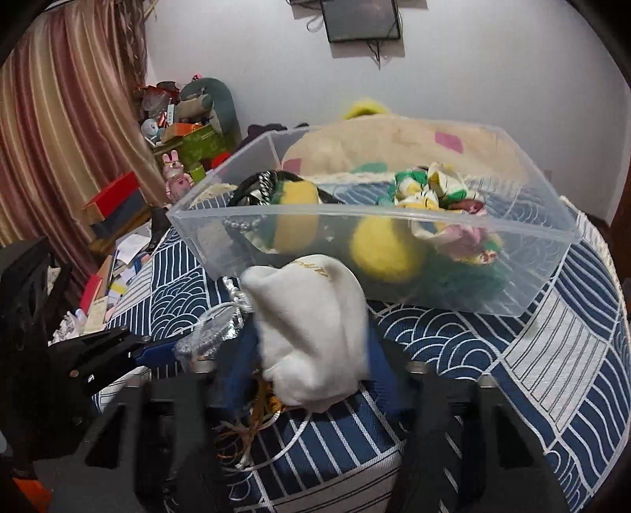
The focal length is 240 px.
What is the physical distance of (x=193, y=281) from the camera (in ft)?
0.716

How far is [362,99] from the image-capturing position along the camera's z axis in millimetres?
1178

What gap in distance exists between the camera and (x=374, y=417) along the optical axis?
10.3cm

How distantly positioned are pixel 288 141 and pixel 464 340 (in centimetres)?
25.2

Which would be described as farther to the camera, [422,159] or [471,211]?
[422,159]

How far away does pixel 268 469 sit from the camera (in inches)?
3.68

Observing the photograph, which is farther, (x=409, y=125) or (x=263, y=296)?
(x=409, y=125)

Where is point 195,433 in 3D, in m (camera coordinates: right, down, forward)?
(-0.029, 0.044, 0.046)

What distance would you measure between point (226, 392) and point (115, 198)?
1097mm

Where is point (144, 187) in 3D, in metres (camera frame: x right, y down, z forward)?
(-1.195, -0.546, 1.427)

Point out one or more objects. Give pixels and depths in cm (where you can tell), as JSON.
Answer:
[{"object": "white cloth drawstring pouch", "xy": [316, 336], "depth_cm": 9.3}, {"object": "cream cushion", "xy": [394, 138], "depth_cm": 21.0}, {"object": "clear plastic bin", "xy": [552, 253]}]

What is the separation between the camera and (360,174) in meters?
0.259

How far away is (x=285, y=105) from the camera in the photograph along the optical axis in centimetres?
135.0

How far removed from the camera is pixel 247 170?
0.230 m

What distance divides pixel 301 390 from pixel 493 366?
10.6 centimetres

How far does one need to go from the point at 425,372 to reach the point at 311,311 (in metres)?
0.050

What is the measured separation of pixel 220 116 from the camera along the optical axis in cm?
134.3

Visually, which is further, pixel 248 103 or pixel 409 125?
pixel 248 103
